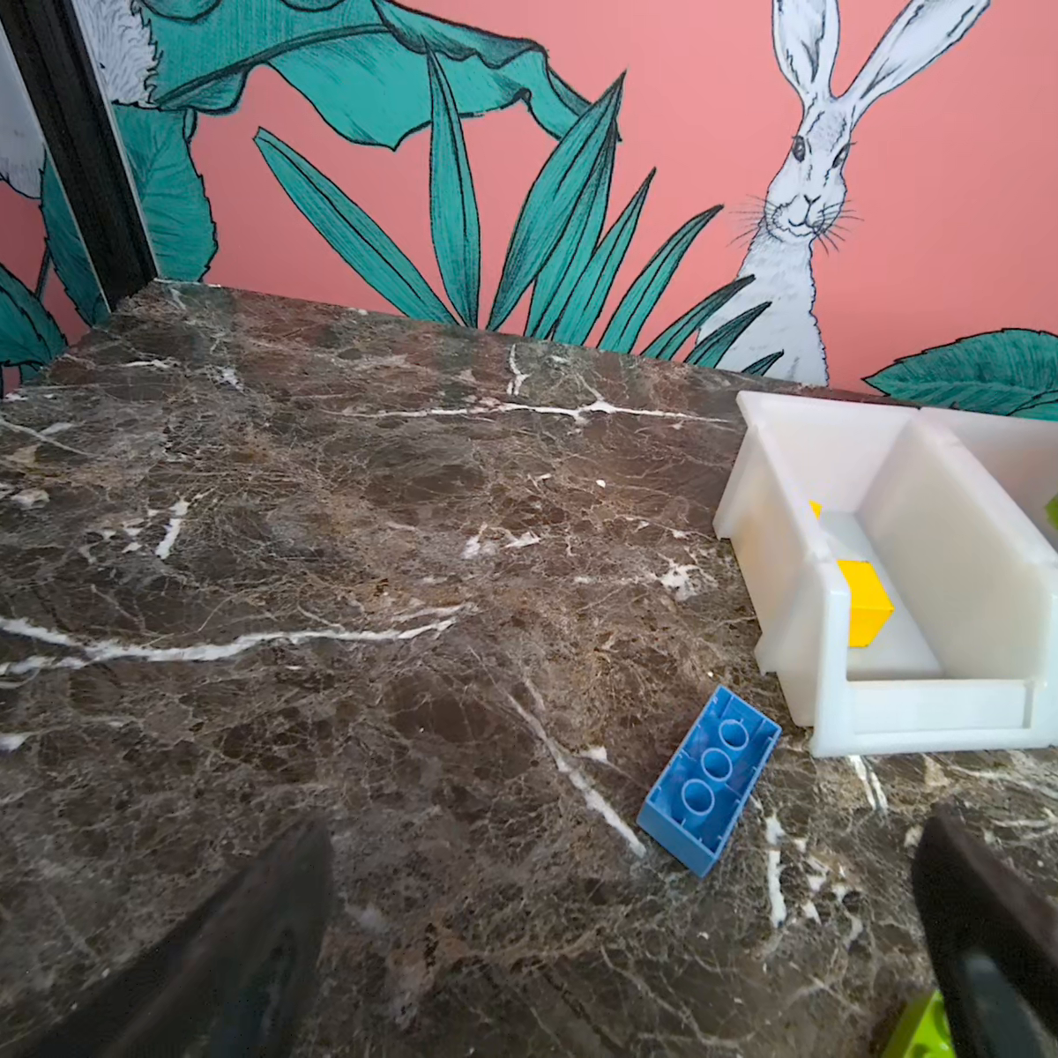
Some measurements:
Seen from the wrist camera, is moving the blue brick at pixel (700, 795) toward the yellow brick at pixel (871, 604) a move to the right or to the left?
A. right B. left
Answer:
A
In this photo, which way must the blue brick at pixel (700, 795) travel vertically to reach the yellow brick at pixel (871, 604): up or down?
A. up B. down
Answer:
A
